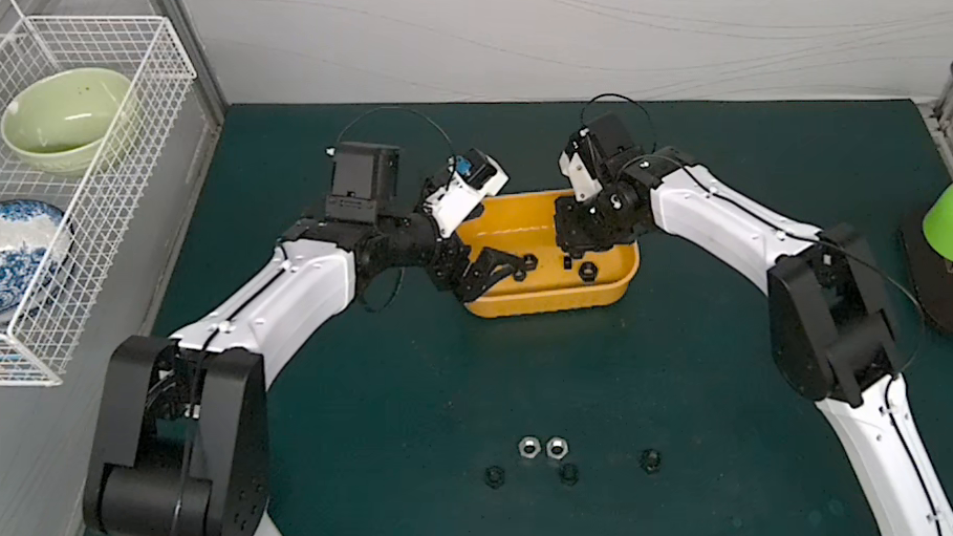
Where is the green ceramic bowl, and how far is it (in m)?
(57, 122), 0.732 m
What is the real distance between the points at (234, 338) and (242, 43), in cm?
77.6
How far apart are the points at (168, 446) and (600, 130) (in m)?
0.525
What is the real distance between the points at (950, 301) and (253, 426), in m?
0.876
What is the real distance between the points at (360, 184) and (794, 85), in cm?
76.7
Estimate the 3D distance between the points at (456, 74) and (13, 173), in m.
0.616
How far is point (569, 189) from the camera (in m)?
0.966
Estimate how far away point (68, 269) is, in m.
0.616
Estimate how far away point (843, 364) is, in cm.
63.2
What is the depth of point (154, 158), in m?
0.744
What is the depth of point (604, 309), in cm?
99.6
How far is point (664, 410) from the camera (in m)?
0.920
